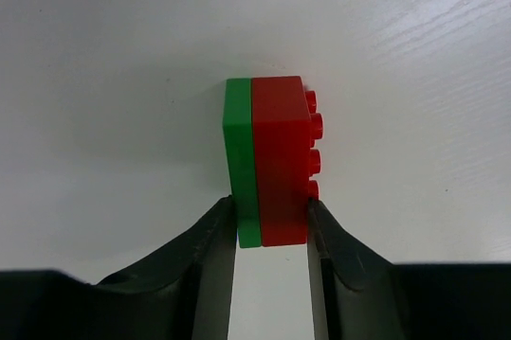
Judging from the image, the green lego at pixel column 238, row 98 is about 69 millimeters long.
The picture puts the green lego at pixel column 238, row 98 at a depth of 130 millimeters.
